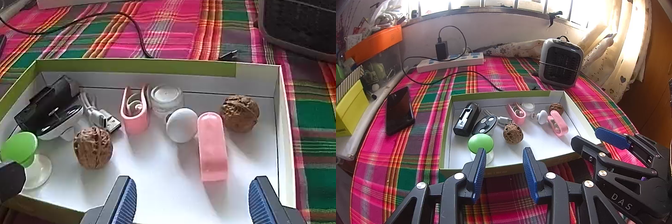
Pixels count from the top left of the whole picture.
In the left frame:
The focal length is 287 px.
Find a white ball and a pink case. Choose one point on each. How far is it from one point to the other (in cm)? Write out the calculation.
White ball: pixel (182, 125), depth ≈ 20.7 cm
Pink case: pixel (212, 146), depth ≈ 18.6 cm
Difference in the image plane ≈ 2.4 cm
Depth difference = 20.7 - 18.6 = 2.1 cm
Distance = √(difference in the image plane² + depth difference²) = √(2.4² + 2.1²) = 3.2 cm
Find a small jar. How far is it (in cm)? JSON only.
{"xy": [166, 95], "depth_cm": 23.4}
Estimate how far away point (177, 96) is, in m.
0.230
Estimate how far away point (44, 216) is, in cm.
16.5
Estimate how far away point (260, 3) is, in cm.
29.0
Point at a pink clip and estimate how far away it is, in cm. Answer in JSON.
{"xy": [134, 111], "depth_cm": 23.2}
